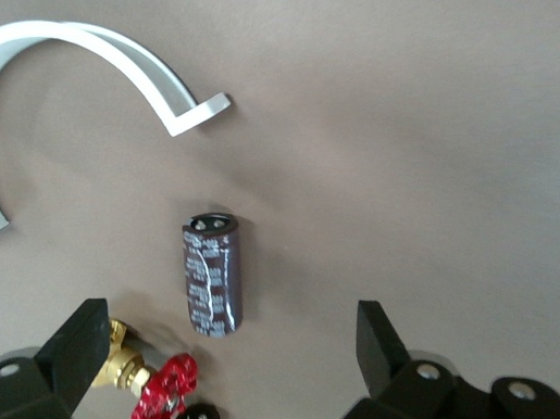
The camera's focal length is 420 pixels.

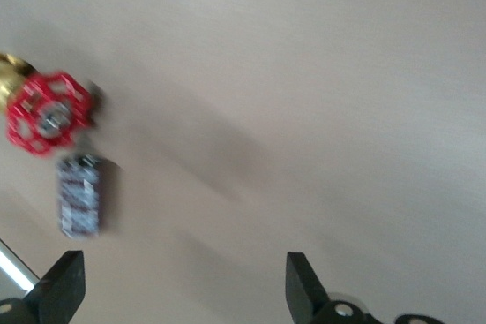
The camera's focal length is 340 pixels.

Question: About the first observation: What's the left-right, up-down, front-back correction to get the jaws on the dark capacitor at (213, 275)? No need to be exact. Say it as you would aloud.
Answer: one centimetre left; zero centimetres up; five centimetres forward

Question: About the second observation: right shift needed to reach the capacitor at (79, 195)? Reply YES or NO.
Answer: NO

